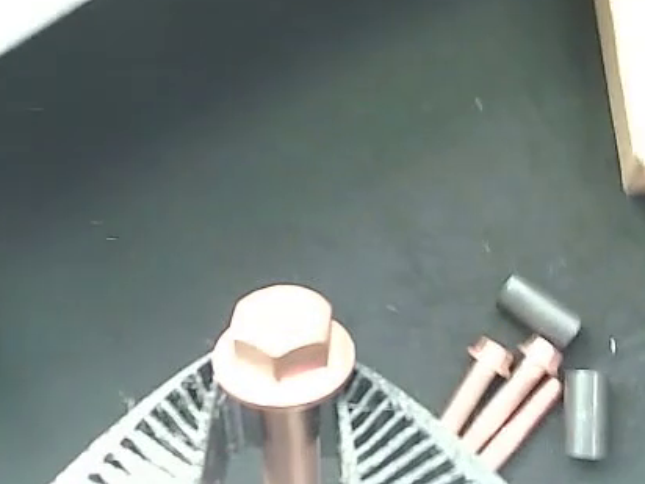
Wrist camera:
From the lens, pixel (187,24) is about 36.1 cm away.
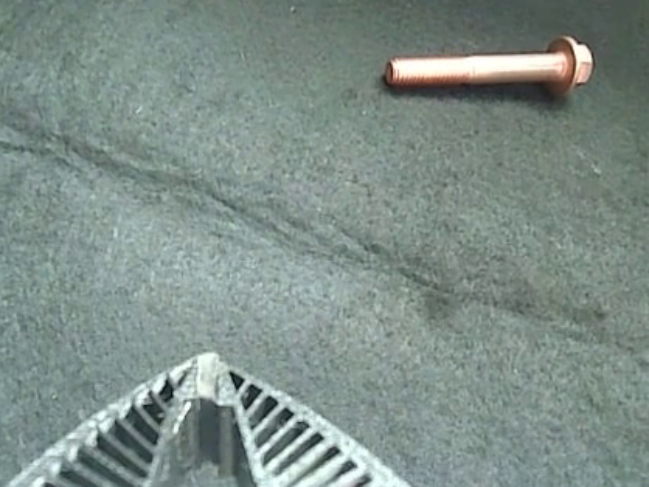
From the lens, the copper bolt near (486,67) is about 23.9 cm away.
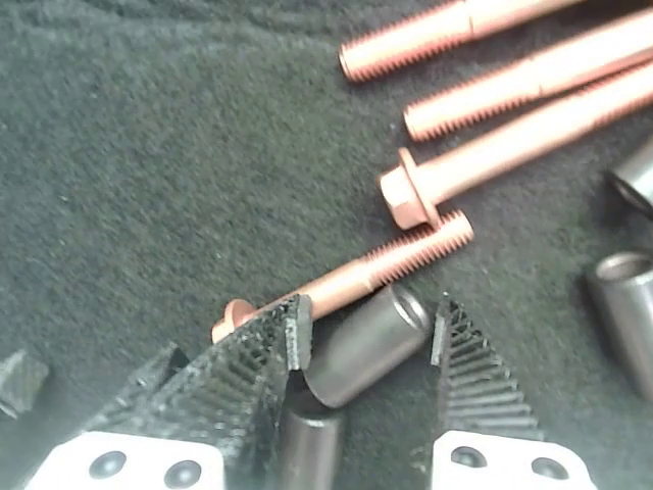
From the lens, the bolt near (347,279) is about 12.7 cm away.
